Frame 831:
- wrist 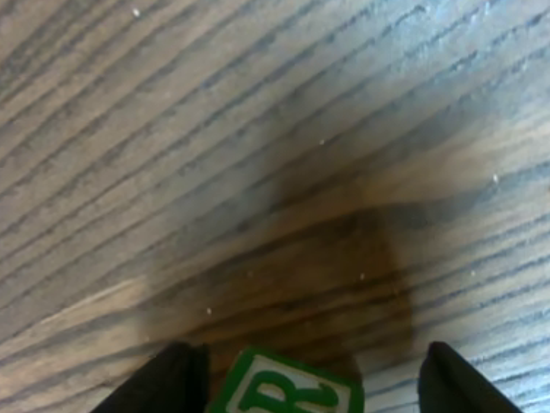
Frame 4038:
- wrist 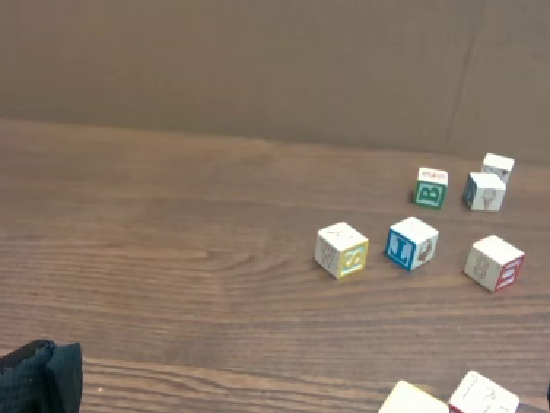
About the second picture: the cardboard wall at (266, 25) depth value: 567 millimeters
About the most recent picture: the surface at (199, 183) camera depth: 512 millimeters
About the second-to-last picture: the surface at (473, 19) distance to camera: 92 millimeters
